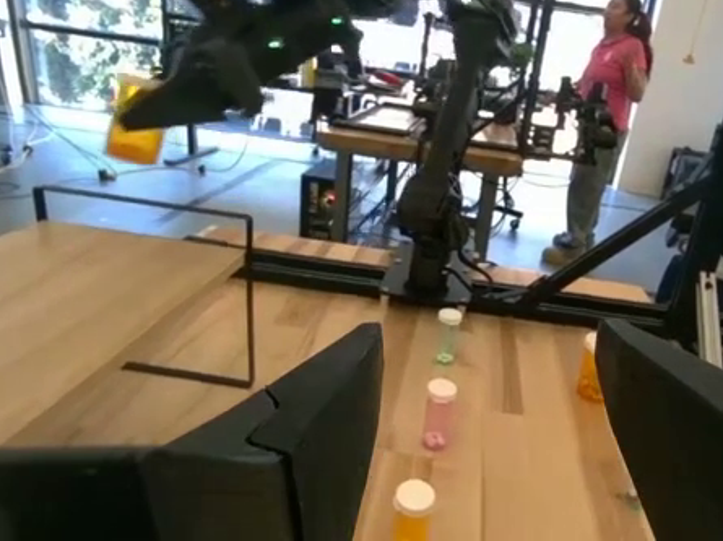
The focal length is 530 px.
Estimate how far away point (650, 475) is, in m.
0.08
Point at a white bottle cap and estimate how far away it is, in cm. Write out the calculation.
Position in the image: (415, 493)
Opposite edges: (393, 498), (434, 498)
Size in pixels = 434 - 393 = 41 px
True size ≈ 2.7 cm
Depth = focal length * true size / size in pixels = 530 * 2.7 / 41 = 34.9 cm
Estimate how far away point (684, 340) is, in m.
0.74
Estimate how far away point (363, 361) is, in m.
0.09
